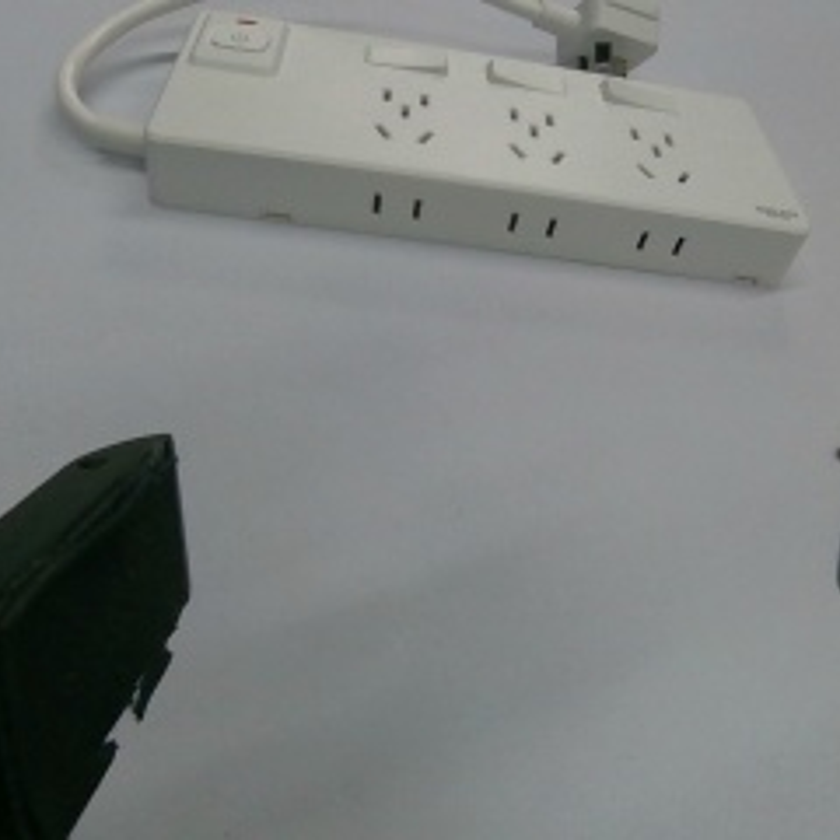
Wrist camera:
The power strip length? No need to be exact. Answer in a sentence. Measured end to end, the power strip is approximately 213 millimeters.
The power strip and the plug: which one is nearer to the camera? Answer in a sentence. Between the power strip and the plug, the lens is nearest to the power strip.
